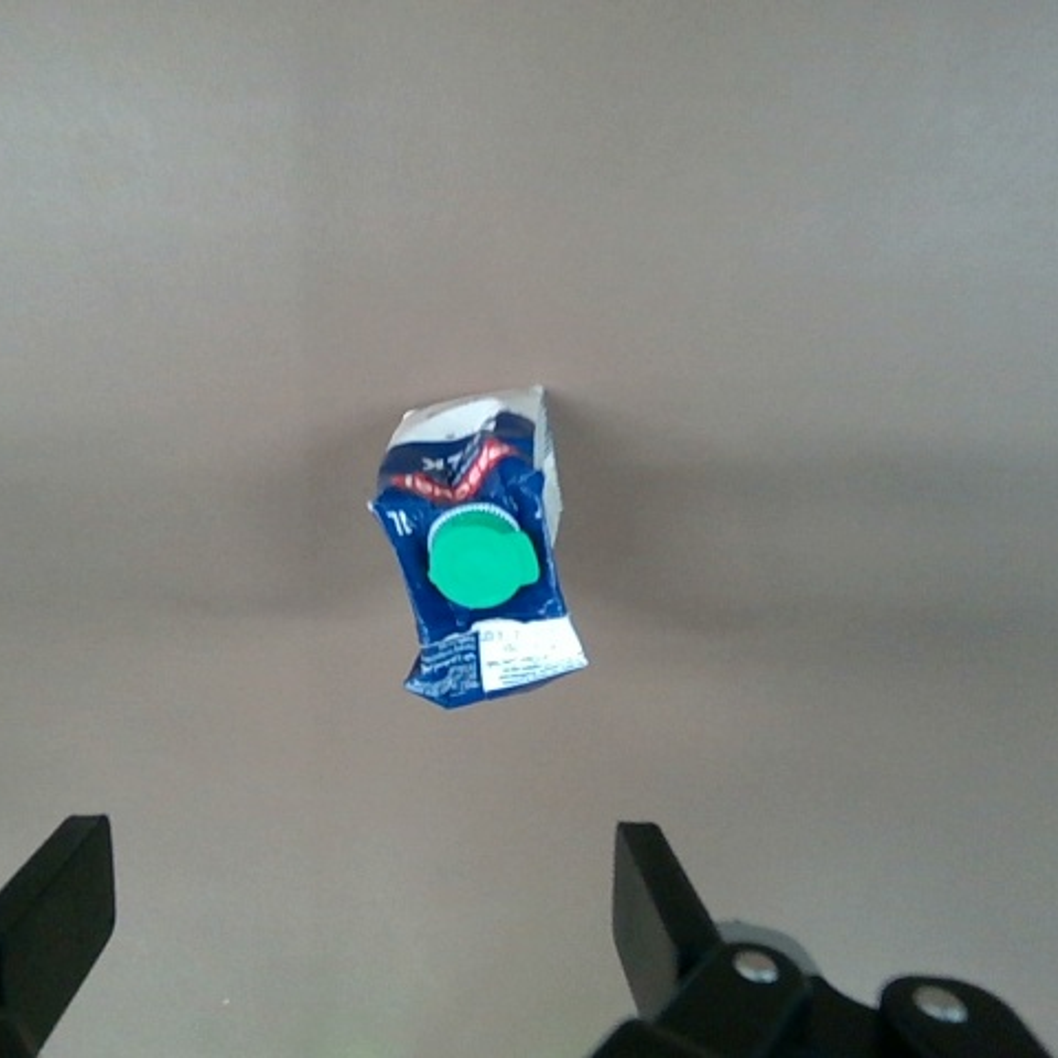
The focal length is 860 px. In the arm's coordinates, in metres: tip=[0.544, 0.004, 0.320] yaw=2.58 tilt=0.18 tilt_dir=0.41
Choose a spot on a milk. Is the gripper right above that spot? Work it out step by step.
Milk: at (479, 580)
Where the gripper would land: (427, 622)
Offset right in the picture ≈ 0.016 m
Offset up in the picture ≈ 0.016 m
Picture right, in the arm's axes = (cos(yaw), sin(yaw)) = (cos(2.58), sin(2.58)) = (-0.846, 0.533)
Picture up, in the arm's axes = (-sin(yaw), cos(yaw)) = (-0.533, -0.846)
Move = offset right × picture right + offset up × picture up = 0.016 × (-0.846, 0.533) + 0.016 × (-0.533, -0.846) = (-0.022, -0.005) m
New position = tip + move = (0.544, 0.004) + (-0.022, -0.005) = (0.522, -0.001) m
Distance to move = √((-0.022)² + (-0.005)²) = 0.023 m
Lined up (within 0.02 m)? 0.023 ≥ 0.02, so no
